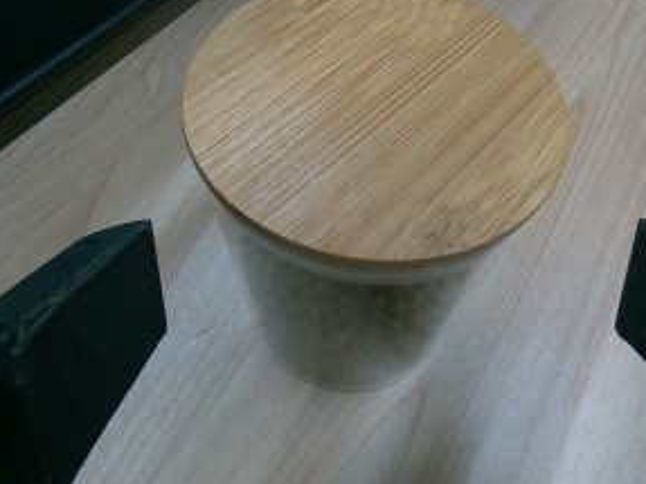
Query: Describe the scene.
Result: A clear container with a round wooden lid stands on a pale wood-grain surface. Dark gripper fingers are visible at the left and right edges, and there is a dark area in the top left corner.
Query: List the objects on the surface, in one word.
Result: Jar
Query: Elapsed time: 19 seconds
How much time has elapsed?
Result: 19 seconds
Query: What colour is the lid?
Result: Light brown
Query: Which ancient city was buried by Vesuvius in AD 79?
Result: Pompeii was buried when Mount Vesuvius erupted in AD 79.
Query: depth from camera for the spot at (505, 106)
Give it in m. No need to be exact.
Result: 0.08
